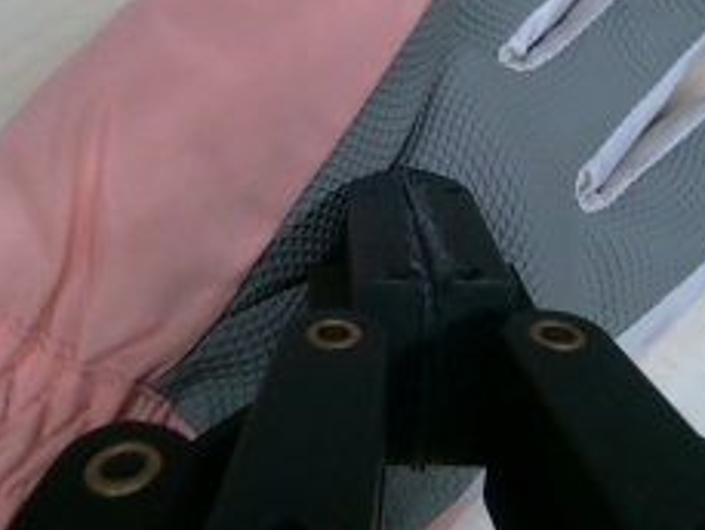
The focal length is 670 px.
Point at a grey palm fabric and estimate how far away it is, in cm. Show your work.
Pixel: (620, 189)
Edges: (377, 94), (681, 305)
Apparent span = √((681 − 377)² + (305 − 94)²) = 370 px
Physical span ≈ 6.6 cm
Depth = focal length × physical span ÷ apparent span = 670 × 6.6 ÷ 370 = 12.0 cm
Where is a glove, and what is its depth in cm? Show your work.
Pixel: (143, 177)
Edges: (19, 116), (217, 315)
Apparent span = √((217 − 19)² + (315 − 116)²) = 281 px
Physical span ≈ 4.8 cm
Depth = focal length × physical span ÷ apparent span = 670 × 4.8 ÷ 281 = 11.4 cm
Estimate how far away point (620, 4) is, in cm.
15.0
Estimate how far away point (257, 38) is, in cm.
13.0
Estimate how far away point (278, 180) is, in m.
0.120
